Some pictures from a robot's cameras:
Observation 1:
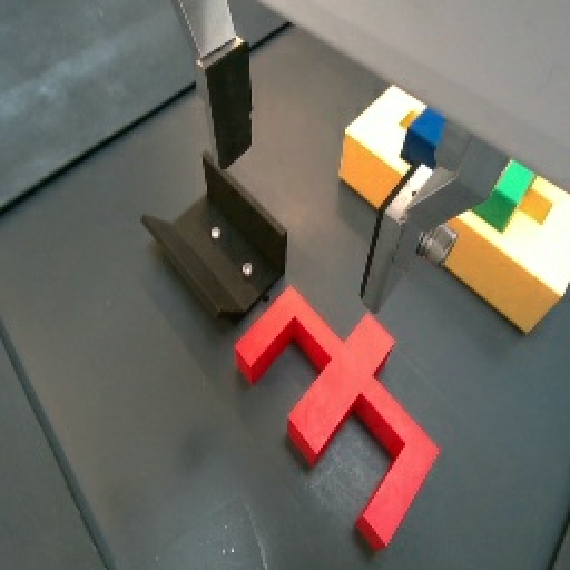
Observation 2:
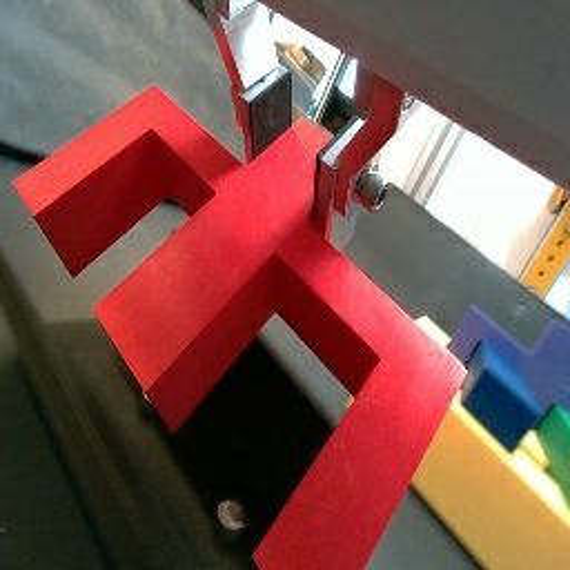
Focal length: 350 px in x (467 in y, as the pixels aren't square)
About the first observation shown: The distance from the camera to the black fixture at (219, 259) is 35.8 cm.
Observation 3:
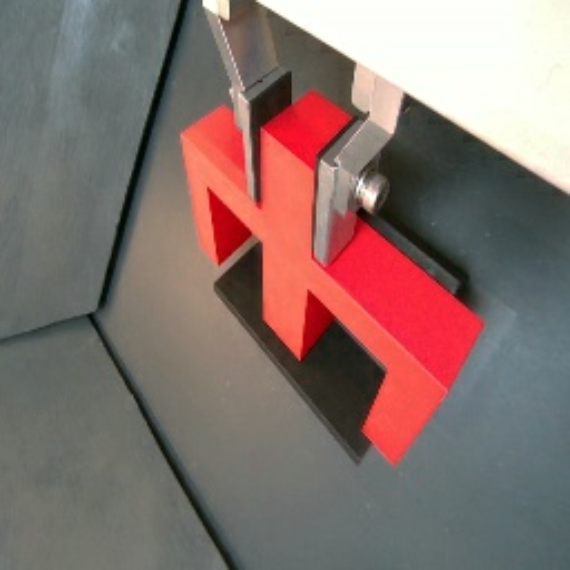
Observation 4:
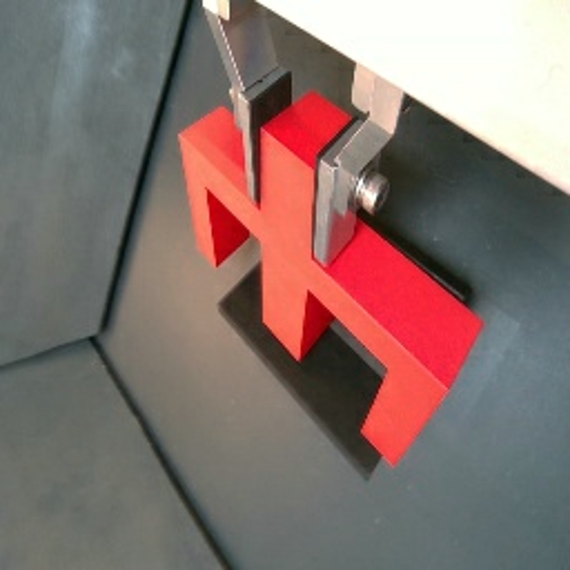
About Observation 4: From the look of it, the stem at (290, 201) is 13.8 cm from the camera.
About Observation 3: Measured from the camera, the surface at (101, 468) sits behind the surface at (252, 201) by 14.5 cm.
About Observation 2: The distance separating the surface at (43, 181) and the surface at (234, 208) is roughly 7.6 cm.
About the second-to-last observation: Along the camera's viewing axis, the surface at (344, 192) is 11.1 cm out.
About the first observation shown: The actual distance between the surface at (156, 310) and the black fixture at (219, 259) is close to 7.2 cm.
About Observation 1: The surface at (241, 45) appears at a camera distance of 15.0 cm.
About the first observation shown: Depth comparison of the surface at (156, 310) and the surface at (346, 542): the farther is the surface at (156, 310).
